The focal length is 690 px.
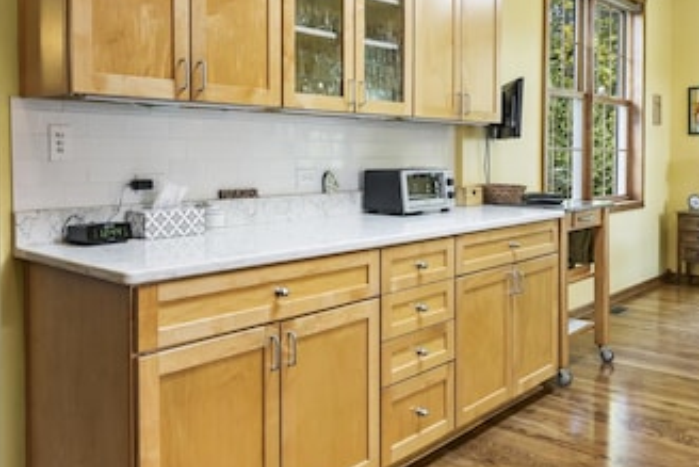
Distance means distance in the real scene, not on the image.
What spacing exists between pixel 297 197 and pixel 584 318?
2.80 m

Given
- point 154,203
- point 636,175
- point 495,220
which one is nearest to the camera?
point 154,203

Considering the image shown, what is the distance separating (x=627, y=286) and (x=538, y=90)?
2.11m

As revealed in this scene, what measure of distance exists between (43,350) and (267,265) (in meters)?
0.73

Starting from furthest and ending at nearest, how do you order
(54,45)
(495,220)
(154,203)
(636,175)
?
(636,175) → (495,220) → (154,203) → (54,45)

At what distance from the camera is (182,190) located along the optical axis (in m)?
2.46

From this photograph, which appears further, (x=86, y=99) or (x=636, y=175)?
(x=636, y=175)

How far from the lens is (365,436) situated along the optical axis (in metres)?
2.41

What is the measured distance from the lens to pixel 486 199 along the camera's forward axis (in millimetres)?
3838

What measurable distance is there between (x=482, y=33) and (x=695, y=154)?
378 centimetres

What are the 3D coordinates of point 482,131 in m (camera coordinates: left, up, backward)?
(-0.78, 0.60, -3.93)

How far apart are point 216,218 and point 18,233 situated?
687mm

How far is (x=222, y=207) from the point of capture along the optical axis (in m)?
2.66

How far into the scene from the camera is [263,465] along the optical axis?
6.83ft

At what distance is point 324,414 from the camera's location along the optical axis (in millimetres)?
2256

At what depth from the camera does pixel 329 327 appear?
2.22m

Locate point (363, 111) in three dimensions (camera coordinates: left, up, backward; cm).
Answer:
(-6, 51, -282)

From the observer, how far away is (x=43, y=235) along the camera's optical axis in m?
2.21

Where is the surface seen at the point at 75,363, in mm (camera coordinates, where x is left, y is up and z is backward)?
(749, -349, -1966)

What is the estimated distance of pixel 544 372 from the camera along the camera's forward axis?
11.1ft

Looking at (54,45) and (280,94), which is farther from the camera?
(280,94)

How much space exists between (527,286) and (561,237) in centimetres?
43

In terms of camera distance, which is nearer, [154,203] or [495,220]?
[154,203]
